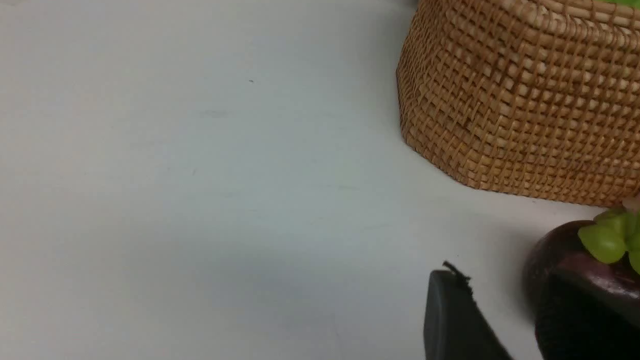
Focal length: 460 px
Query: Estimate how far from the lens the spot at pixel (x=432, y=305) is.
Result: Estimated at 0.10 meters.
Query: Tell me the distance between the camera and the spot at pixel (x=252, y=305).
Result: Around 0.22 meters.
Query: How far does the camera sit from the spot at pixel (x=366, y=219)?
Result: 0.27 meters, roughly.
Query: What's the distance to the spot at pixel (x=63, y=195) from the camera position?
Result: 0.25 meters.
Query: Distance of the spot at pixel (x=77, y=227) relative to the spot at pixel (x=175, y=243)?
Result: My estimate is 0.05 meters.
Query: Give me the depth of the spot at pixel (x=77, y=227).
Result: Maybe 0.23 meters.
